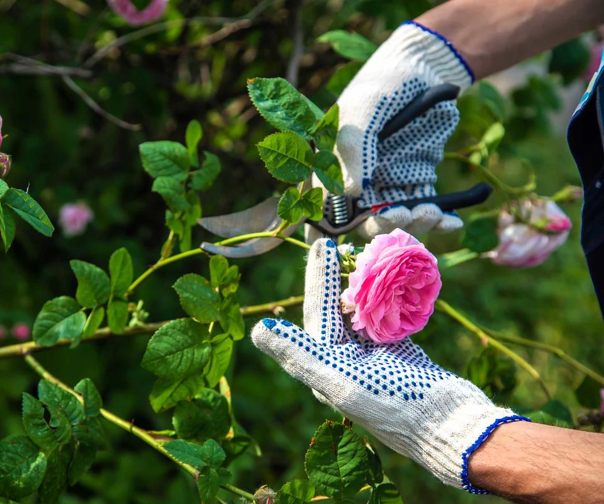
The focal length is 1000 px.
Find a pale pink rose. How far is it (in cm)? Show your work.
Position in the image: (392, 288)
Edge pixels: (375, 342), (408, 234)
Span in the image = sqrt((408 - 375)^2 + (342 - 234)^2) = 113 px
True span: about 7.2 cm
Distance from the camera = focal length * true span / span in the image = 1000 * 7.2 / 113 = 63.7 cm
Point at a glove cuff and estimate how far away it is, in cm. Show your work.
Position in the image: (431, 53)
Edge pixels: (396, 29), (473, 81)
Span in the image = sqrt((473 - 396)^2 + (81 - 29)^2) = 93 px
True span: about 7.2 cm
Distance from the camera = focal length * true span / span in the image = 1000 * 7.2 / 93 = 77.4 cm
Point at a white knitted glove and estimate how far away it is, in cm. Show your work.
Position in the image: (382, 380)
Edge pixels: (263, 320), (486, 492)
Span in the image = sqrt((486 - 263)^2 + (492 - 320)^2) = 282 px
True span: about 17.4 cm
Distance from the camera = focal length * true span / span in the image = 1000 * 17.4 / 282 = 61.7 cm
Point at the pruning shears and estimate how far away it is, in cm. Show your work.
Position in the image: (338, 204)
Edge pixels: (205, 249), (457, 96)
Span in the image = sqrt((457 - 205)^2 + (249 - 96)^2) = 295 px
True span: about 21.5 cm
Distance from the camera = focal length * true span / span in the image = 1000 * 21.5 / 295 = 72.9 cm
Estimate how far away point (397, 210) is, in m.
0.713
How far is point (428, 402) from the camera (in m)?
0.621
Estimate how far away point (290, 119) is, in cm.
65.1
